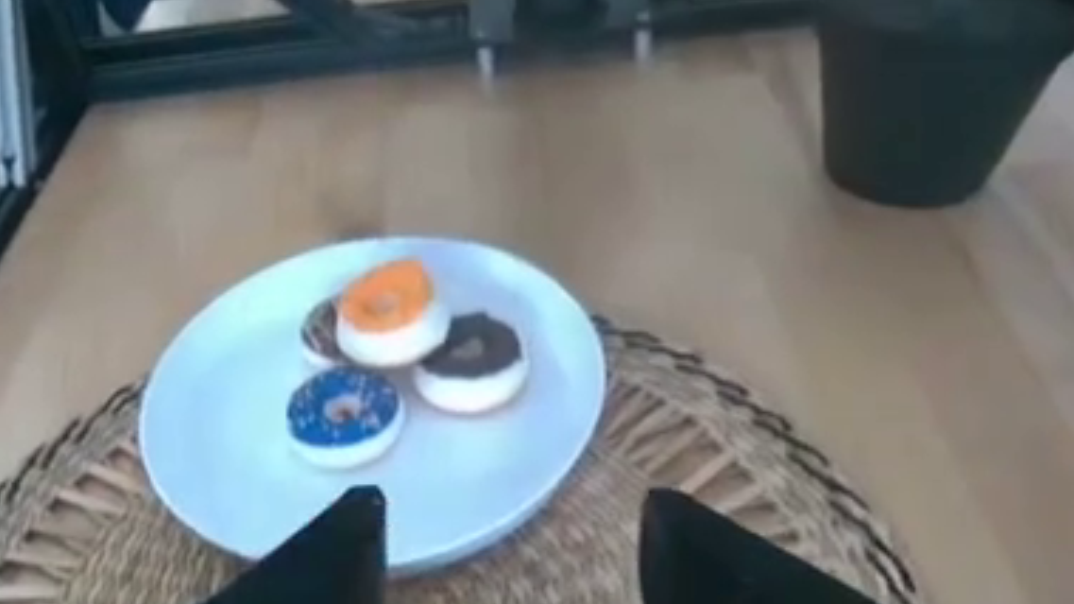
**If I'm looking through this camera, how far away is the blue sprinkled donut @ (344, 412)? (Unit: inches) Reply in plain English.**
In this image, the depth of the blue sprinkled donut @ (344, 412) is roughly 14.9 in.

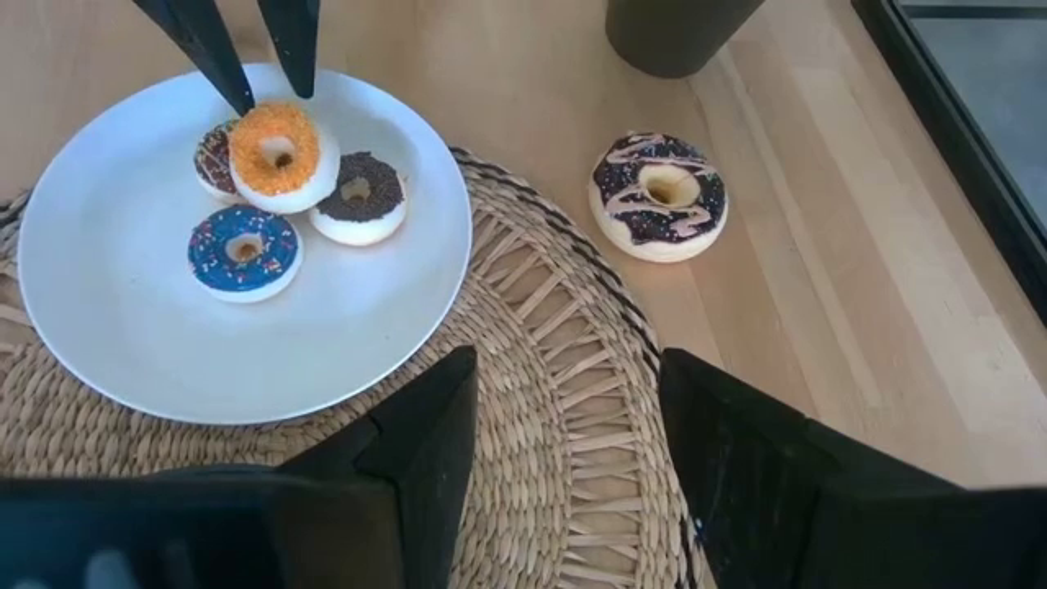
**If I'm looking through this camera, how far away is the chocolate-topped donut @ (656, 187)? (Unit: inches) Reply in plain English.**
In this image, the depth of the chocolate-topped donut @ (656, 187) is roughly 12.2 in.

